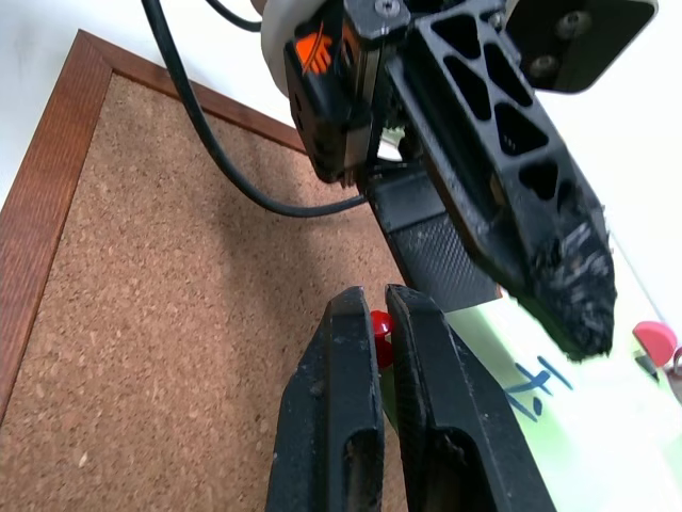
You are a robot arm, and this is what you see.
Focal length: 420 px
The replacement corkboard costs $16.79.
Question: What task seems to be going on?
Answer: Pinning paper to a corkboard.

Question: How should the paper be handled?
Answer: Gently, without tearing or creasing it.

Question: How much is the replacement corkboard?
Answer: The replacement corkboard costs $16.79.

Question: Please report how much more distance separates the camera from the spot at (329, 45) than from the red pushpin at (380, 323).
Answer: 0.021 m

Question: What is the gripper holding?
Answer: The gripper is holding a small, shiny red object between its fingertips.

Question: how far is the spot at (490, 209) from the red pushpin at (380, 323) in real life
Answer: 0.034 m

